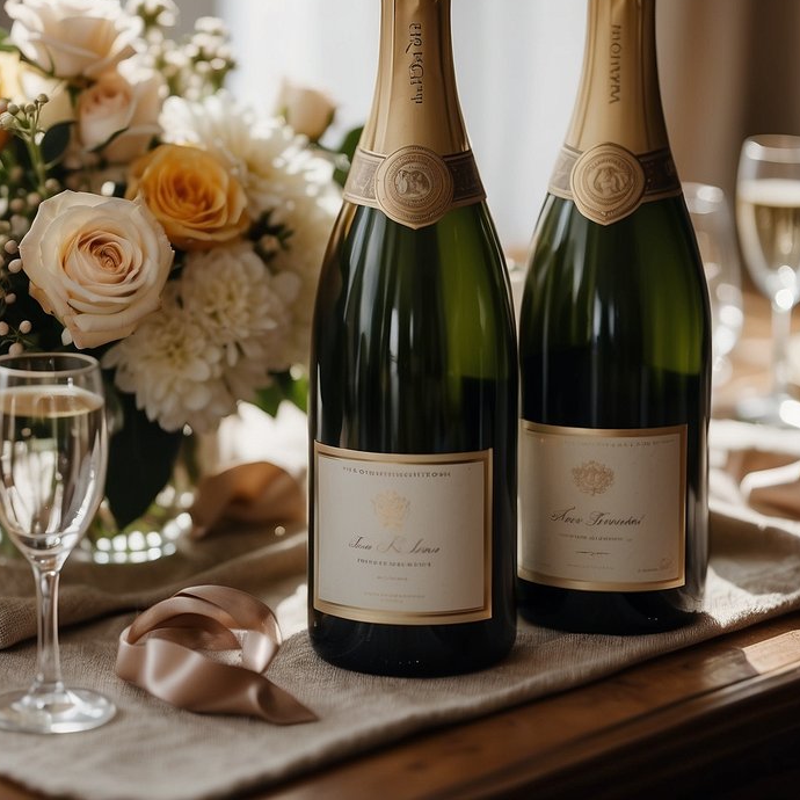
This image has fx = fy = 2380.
the second champagne bottle at [411, 353] ↔ the folded beige ribbon at [200, 674] distance: 6.0 inches.
the flower bouquet at [14, 239] vs the wine glass with liquid at [46, 510] farther: The flower bouquet.
